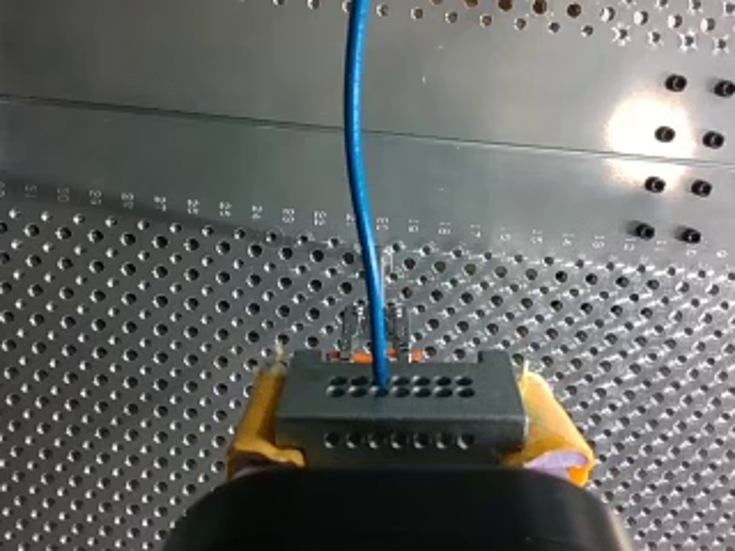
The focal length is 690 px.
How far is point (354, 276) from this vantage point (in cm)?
45.2

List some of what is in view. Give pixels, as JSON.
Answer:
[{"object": "grey connector", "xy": [403, 402]}]

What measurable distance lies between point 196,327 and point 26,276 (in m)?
0.11

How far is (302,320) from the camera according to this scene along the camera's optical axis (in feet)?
1.51

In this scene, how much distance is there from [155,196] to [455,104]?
19.5 cm

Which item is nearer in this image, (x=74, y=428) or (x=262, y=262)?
(x=262, y=262)

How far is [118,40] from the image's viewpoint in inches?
16.34

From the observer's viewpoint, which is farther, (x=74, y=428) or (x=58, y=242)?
(x=74, y=428)

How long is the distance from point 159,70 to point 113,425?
0.24 metres

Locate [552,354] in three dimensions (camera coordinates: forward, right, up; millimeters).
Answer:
(464, 126, -54)

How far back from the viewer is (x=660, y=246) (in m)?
0.44

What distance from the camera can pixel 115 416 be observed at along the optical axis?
483 millimetres

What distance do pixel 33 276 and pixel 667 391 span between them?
430mm

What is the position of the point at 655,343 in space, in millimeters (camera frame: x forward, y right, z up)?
(460, 194, -46)

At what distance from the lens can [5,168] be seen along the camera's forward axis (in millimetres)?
437

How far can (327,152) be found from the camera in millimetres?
430

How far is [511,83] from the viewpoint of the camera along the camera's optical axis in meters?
0.42

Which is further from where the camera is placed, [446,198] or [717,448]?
[717,448]
